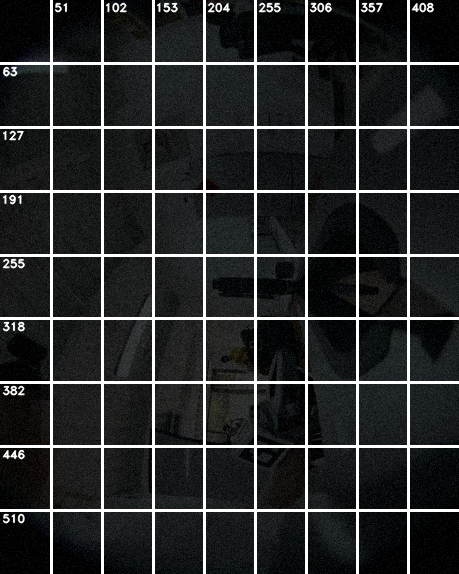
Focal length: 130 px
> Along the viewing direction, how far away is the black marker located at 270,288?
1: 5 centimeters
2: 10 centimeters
2
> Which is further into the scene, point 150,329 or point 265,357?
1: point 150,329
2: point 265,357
1
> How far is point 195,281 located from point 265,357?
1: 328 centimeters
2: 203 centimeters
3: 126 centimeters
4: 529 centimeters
2
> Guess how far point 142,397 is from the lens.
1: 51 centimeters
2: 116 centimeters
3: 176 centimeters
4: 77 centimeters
3
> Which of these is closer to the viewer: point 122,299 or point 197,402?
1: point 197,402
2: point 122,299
2
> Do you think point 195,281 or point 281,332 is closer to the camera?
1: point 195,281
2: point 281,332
2
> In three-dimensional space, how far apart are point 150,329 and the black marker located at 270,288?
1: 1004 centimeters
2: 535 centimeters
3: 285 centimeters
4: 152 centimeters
3
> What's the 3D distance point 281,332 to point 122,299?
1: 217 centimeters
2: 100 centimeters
1
